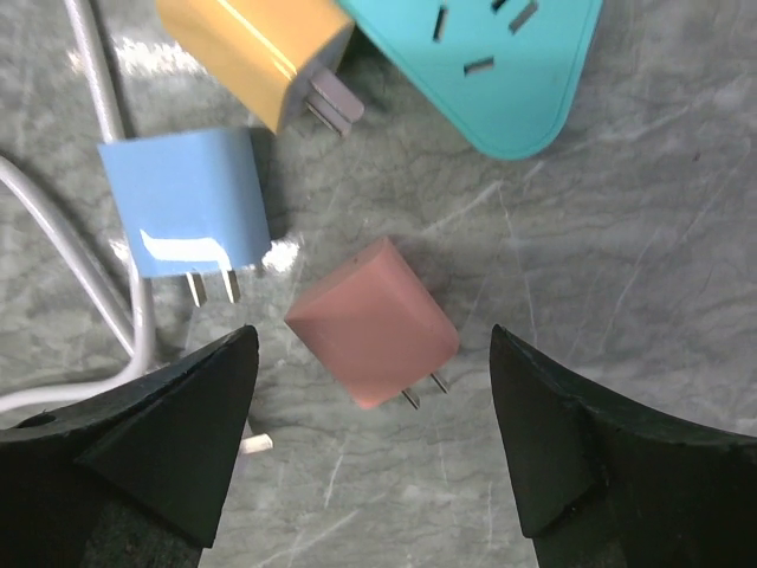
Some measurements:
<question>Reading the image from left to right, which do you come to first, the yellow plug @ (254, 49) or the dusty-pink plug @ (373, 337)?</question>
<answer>the yellow plug</answer>
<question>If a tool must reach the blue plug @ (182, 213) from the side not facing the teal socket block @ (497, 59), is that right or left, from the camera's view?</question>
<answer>left</answer>
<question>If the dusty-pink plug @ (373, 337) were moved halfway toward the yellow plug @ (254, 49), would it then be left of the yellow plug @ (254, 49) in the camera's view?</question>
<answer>no</answer>
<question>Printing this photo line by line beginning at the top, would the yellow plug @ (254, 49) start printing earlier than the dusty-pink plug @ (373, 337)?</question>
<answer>yes</answer>
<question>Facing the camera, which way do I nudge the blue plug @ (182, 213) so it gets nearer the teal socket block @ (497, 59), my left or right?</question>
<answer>left</answer>
